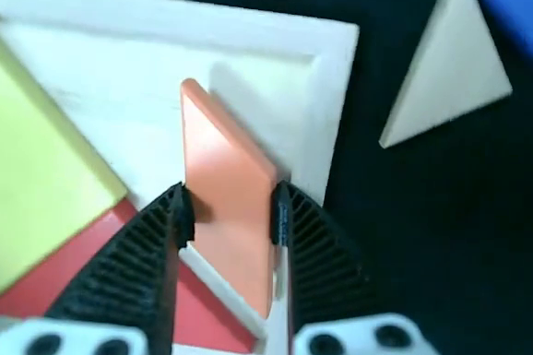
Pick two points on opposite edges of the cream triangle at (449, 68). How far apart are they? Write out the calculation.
Real size ≈ 2.8 cm
Edges: (415, 54), (510, 93)
Size in pixels = √((510 - 415)² + (93 - 54)²) = 103 px
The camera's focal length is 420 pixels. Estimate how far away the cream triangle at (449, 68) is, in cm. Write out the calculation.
Distance = focal length × real size / size in pixels = 420 × 2.8 / 103 = 11.4 cm
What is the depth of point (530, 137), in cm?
12.3
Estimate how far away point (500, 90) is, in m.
0.12
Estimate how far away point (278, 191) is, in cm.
12.5
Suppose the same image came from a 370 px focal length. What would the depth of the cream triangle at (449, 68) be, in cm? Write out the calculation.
Distance = focal length × real size / size in pixels = 370 × 2.8 / 103 = 10.1 cm
